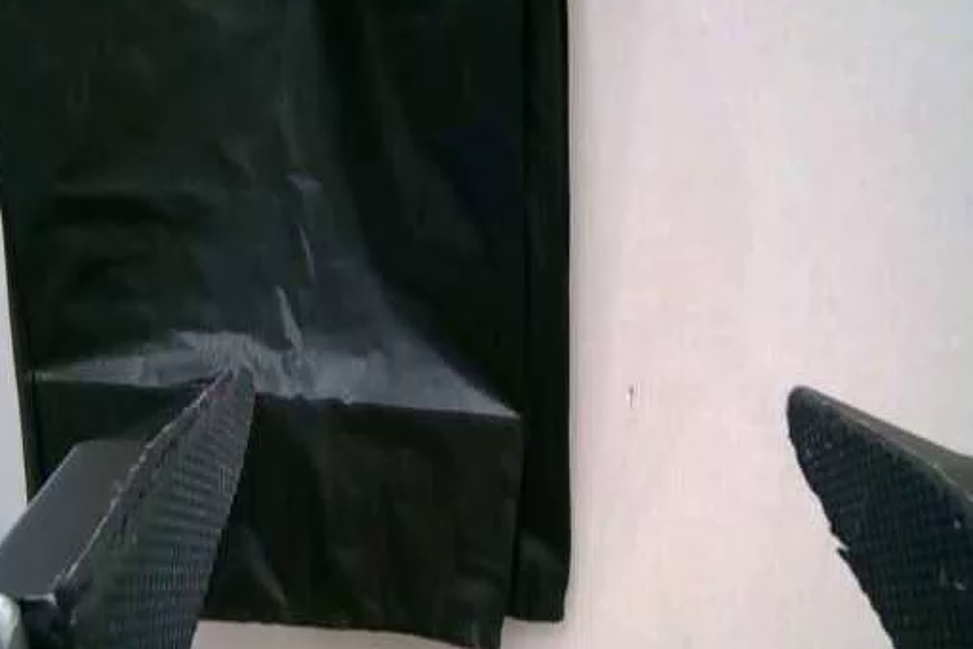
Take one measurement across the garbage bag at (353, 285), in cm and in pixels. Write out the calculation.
Physical size ~ 33.8 cm
Opposite edges: (10, 285), (566, 285)
Size in the image = 566 - 10 = 556 px
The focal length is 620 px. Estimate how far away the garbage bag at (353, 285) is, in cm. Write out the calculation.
Distance = focal length * physical size / size in the image = 620 * 33.8 / 556 = 37.7 cm
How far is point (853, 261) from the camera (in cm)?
34.6
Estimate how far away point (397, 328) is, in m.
0.393
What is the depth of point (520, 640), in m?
0.456
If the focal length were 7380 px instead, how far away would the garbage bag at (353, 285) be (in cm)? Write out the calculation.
Distance = focal length * physical size / size in the image = 7380 * 33.8 / 556 = 448.6 cm
